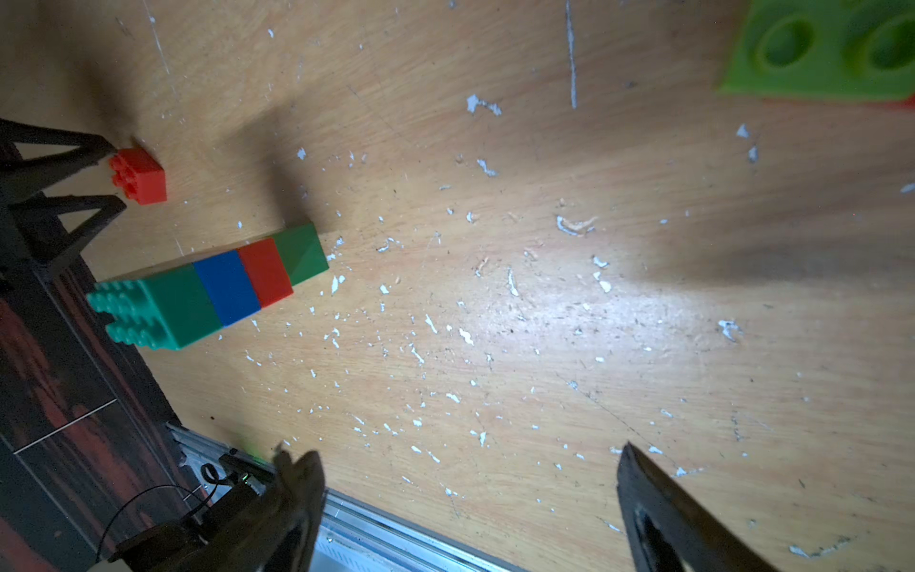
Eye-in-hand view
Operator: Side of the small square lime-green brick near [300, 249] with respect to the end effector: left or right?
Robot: left
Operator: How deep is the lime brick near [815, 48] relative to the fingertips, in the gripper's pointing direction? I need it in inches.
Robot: 0.5in
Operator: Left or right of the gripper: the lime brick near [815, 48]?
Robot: right
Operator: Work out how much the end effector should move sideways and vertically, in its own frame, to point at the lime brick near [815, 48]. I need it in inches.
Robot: right 2.7in, up 3.9in
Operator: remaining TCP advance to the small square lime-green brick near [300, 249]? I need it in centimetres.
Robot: 12.4cm
